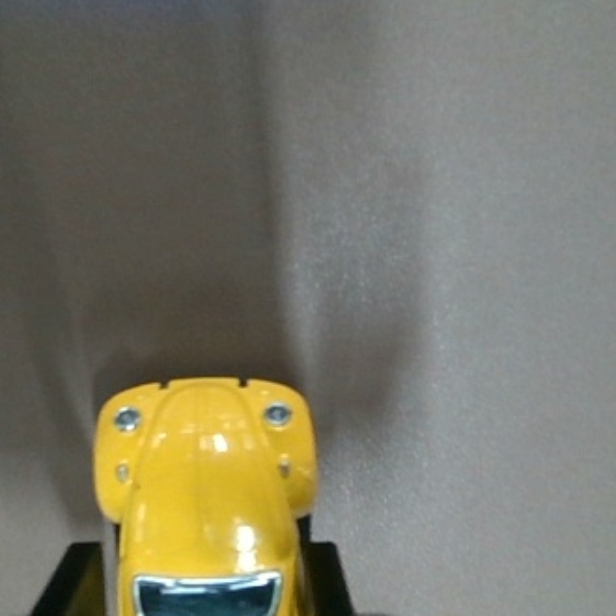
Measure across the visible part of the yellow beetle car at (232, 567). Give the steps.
Real size ≈ 3.5 cm
Edges: (117, 569), (302, 567)
Apparent size = √((302 - 117)² + (569 - 567)²) = 185 px
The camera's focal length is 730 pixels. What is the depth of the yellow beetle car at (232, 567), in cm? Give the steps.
Distance from the camera = focal length · real size / apparent size = 730 · 3.5 / 185 = 13.8 cm
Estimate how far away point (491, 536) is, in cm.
17.3
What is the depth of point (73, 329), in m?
0.158
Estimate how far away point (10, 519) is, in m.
0.170
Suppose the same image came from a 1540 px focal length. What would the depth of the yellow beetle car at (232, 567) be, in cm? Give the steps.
Distance from the camera = focal length · real size / apparent size = 1540 · 3.5 / 185 = 29.1 cm
